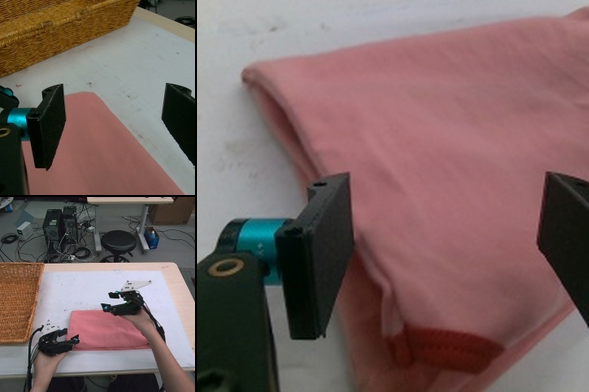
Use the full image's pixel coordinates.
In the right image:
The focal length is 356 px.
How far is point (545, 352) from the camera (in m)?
0.134
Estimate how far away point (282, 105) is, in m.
0.167
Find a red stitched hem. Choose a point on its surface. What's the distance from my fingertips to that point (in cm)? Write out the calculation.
Where the fingertips would meet: pixel (447, 202), depth ~ 11.2 cm
Red stitched hem: pixel (445, 347), depth ~ 9.9 cm
Ahead = object depth - fingertip depth = 9.9 - 11.2 = -1.3 cm
Right of the fingertips ~ -0.1 cm
Down from the fingertips ~ 4.0 cm
Total distance = sqrt(ahead**2 + right**2 + down**2) = sqrt((-1.3)**2 + (-0.1)**2 + 4.0**2) = 4.2 cm
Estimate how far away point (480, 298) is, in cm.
12.1
